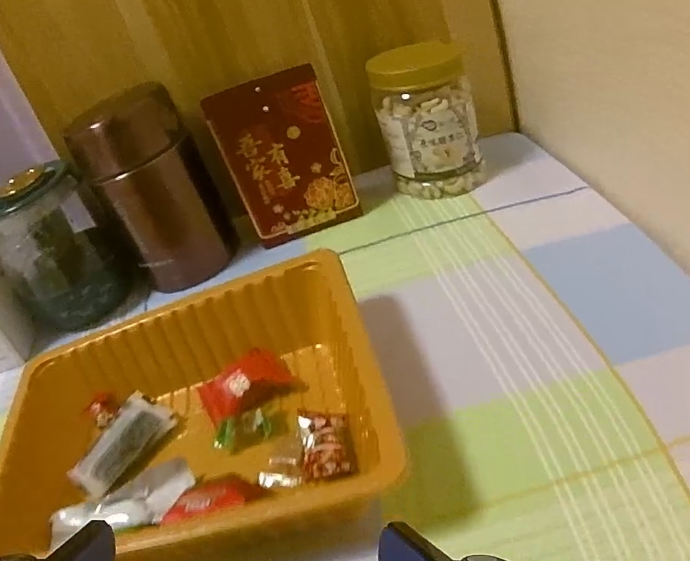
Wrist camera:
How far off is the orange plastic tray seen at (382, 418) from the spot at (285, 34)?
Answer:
~425 millimeters
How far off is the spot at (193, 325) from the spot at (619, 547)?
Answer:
~326 millimeters
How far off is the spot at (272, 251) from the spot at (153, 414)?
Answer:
~225 millimeters
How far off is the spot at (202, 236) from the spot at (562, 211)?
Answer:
~342 millimeters
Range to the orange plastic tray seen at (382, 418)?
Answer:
~279 millimeters
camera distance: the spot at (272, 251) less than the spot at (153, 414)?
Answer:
no
